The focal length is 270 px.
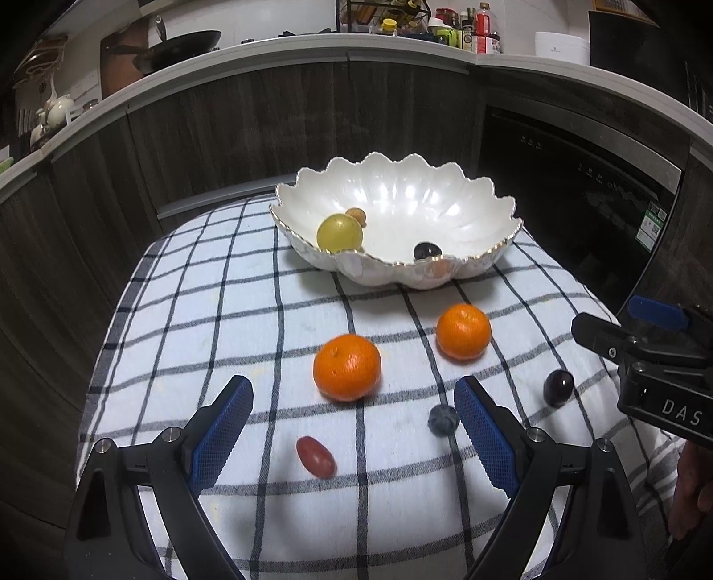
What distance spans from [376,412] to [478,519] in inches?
4.07

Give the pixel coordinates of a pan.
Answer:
(178, 45)

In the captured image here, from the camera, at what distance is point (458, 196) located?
1.143 ft

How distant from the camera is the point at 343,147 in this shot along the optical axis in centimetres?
65.1

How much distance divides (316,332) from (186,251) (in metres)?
0.244

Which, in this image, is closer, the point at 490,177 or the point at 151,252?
the point at 151,252

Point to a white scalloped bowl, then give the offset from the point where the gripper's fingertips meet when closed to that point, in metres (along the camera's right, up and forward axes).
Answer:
[481,209], offset (0.170, 0.159, 0.187)

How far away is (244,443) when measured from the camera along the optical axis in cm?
15.9

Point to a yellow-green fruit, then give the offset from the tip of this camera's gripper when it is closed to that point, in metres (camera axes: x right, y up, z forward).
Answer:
[339,232], offset (-0.013, 0.105, 0.133)

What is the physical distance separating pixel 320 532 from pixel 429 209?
391mm

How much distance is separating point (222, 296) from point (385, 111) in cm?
64.5

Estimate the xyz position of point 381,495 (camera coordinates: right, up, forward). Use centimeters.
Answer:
(1.7, -11.5, 13.4)

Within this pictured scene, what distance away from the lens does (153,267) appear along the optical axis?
0.304 m

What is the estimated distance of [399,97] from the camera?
571 millimetres

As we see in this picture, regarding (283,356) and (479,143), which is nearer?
(283,356)

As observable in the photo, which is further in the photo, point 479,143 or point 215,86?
point 479,143

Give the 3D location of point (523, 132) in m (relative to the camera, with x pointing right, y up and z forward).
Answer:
(0.429, 0.430, 0.487)

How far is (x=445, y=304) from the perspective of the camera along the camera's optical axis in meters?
0.251

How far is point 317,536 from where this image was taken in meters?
0.115

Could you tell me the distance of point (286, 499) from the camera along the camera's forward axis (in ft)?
0.433

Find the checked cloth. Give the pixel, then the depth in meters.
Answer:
(222, 312), 0.247 meters

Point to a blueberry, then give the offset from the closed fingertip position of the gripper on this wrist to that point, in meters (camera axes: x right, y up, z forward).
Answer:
(443, 420), offset (0.058, -0.040, 0.026)

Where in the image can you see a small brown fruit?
[357,215]
